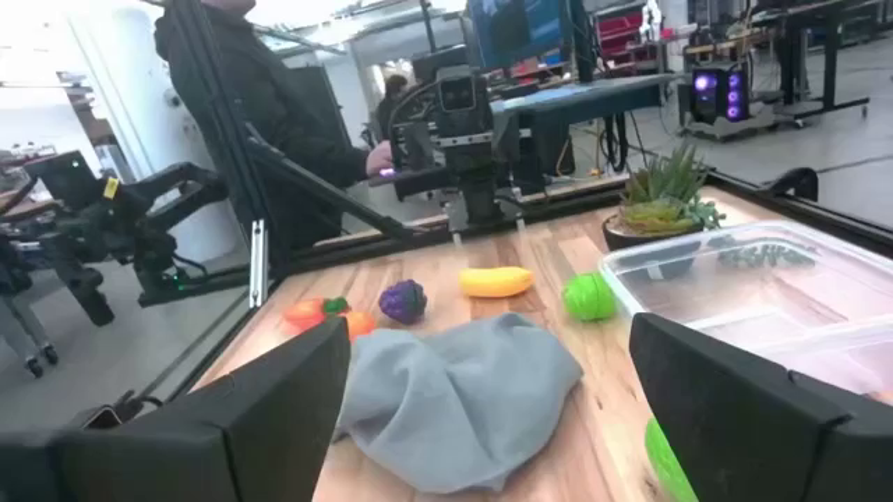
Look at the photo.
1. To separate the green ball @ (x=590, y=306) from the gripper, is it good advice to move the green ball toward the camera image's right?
Yes.
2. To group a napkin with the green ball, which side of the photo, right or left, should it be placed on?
Right.
